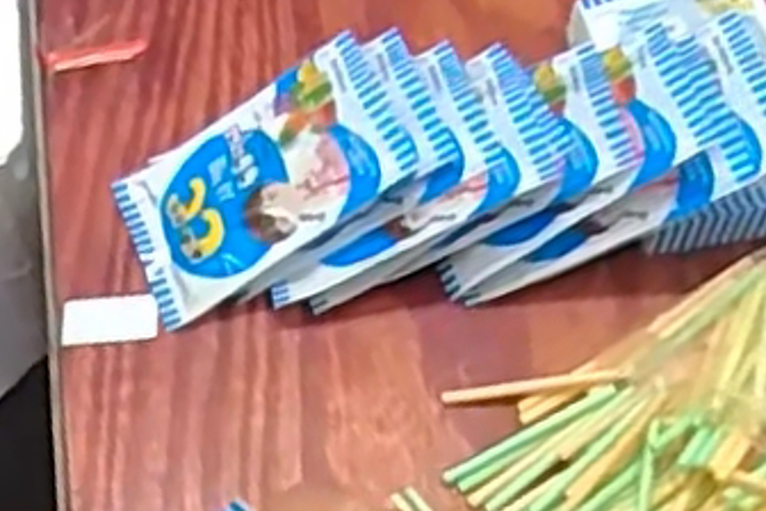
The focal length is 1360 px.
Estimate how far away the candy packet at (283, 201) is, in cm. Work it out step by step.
Endpoints: (143, 271), (392, 103)
Real size ≈ 10.4 cm
Size in pixels = √((392 − 143)² + (271 − 103)²) = 300 px
Depth = focal length × real size ÷ size in pixels = 1360 × 10.4 ÷ 300 = 47.1 cm
